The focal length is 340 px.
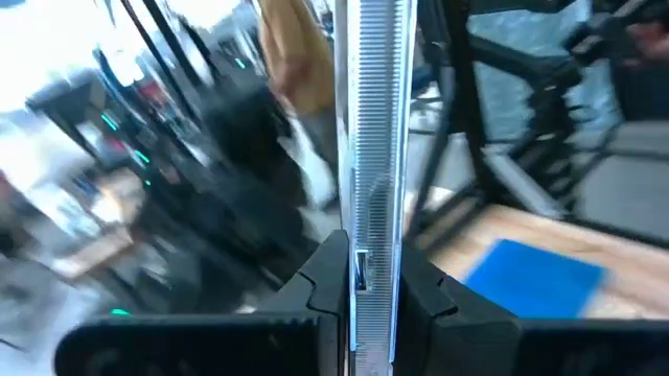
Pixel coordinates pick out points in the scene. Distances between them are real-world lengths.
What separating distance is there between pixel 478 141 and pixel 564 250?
20.9 cm

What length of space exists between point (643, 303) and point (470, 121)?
0.32 metres

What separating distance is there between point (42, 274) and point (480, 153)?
10.620ft

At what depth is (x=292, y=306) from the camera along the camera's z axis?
0.06 metres

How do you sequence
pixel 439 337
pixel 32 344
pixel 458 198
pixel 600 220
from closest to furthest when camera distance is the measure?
pixel 439 337 → pixel 600 220 → pixel 458 198 → pixel 32 344

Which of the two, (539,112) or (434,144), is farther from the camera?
(539,112)

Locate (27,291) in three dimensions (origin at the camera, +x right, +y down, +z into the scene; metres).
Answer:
(-2.284, 0.742, 2.475)

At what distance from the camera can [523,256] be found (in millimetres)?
485

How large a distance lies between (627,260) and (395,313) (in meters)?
0.50

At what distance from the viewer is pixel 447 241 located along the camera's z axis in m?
0.57

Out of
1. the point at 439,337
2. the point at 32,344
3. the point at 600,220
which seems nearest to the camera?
the point at 439,337

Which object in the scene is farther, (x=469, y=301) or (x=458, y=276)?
(x=458, y=276)

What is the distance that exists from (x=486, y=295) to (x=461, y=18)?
387 mm

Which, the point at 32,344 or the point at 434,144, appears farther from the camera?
the point at 32,344

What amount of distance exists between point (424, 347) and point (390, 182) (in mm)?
32

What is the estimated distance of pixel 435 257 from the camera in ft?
1.82

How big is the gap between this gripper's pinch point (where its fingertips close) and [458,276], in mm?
446

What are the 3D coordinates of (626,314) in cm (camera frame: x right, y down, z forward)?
(32.0, 13.6, 37.0)

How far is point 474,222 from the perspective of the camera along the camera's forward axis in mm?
592

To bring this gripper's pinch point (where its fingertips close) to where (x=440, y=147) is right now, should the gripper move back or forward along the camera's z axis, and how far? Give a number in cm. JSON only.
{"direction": "forward", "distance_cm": 44.3}

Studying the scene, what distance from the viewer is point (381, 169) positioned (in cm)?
6.3

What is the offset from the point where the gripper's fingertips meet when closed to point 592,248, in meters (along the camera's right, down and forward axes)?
(0.338, 0.058, 0.348)

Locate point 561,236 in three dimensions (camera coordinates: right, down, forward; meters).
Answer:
(0.331, 0.066, 0.494)

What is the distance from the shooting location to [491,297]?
445 mm

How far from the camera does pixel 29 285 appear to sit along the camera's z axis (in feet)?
8.16

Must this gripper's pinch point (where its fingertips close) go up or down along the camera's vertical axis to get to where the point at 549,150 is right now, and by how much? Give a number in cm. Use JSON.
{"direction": "up", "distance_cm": 10.1}

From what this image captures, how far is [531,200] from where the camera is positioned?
553 millimetres
